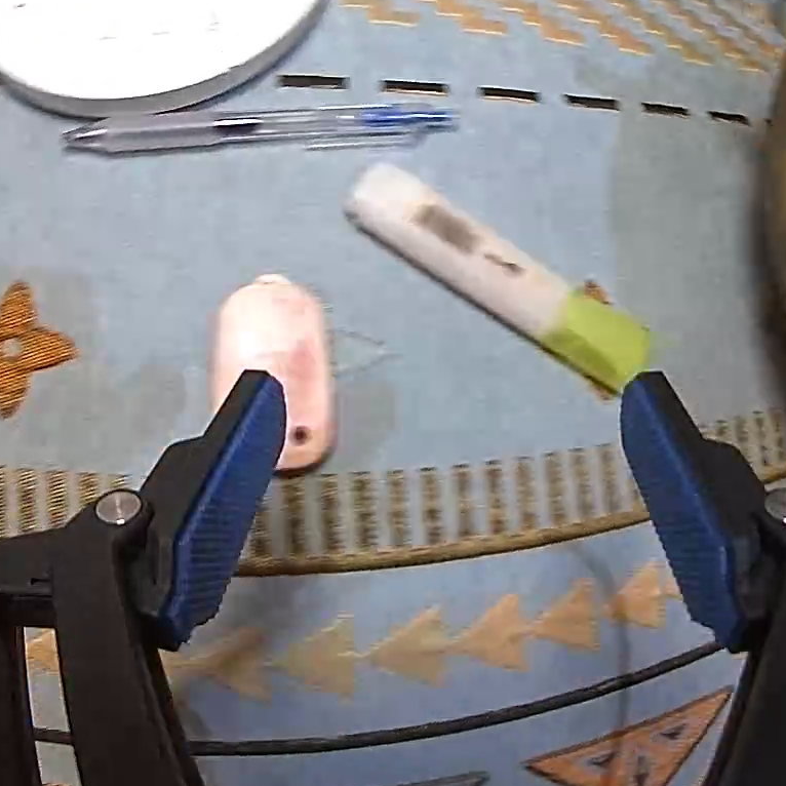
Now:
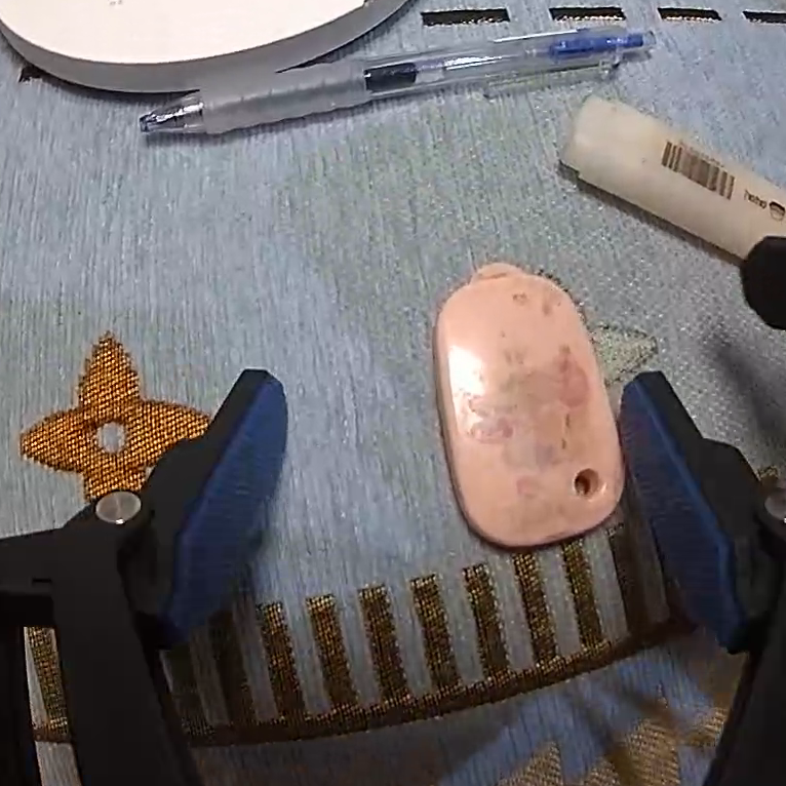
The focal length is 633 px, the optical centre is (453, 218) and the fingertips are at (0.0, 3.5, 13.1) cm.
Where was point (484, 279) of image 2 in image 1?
[258, 284]
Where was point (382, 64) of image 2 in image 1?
[230, 119]
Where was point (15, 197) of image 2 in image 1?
out of view
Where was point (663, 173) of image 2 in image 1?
[416, 229]
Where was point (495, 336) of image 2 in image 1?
[255, 324]
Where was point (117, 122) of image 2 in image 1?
[49, 131]
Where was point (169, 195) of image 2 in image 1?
[75, 190]
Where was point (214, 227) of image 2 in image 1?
[101, 218]
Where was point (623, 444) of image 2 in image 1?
[337, 414]
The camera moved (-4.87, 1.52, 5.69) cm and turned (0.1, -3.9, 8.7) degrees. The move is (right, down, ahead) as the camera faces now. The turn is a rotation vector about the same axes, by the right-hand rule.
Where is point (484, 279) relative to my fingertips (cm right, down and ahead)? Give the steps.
In image 1: (258, 284)
Lens distortion: small
Corrected for the turn = (258, 284) rotated by (-0.1, 3.9, -8.7) degrees = (316, 309)
Parallax in x = 316 − 484 = -168 px
Pixels from centre = 316 − 453 = -137 px
Depth = (focal length × move right − pixels from centre × move ahead) / parallax = (633 × (-4.87) − (-137) × 5.69) / (-168) = (-3082.71 − (-779.53)) / (-168) = -2303.18 / (-168) = 13.7 cm
Right of the camera = (x − centre x) × depth / focal length = (484 − 453) × 13.7 / 633 = 0.7 cm
Down from the camera = (y − centre y) × depth / focal length = (279 − 218) × 13.7 / 633 = 1.3 cm
From the fingertips = (right, down, depth) − fingertips = (0.7, 1.3, 13.7) − (0.0, 3.5, 13.1) = (0.7, -2.2, 0.6) cm
Between the fingers? no
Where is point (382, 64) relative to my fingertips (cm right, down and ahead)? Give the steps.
In image 1: (230, 119)
Lens distortion: too large to triangulate
Estimated depth ≈ 15.6 cm
Right of the camera = (x − centre x) × depth / focal length = (382 − 453) × 15.6 / 633 = -1.7 cm
Down from the camera = (y − centre y) × depth / focal length = (64 − 218) × 15.6 / 633 = -3.8 cm
From the fingertips = (right, down, depth) − fingertips = (-1.7, -3.8, 15.6) − (0.0, 3.5, 13.1) = (-1.7, -7.3, 2.5) cm
Between the fingers? no
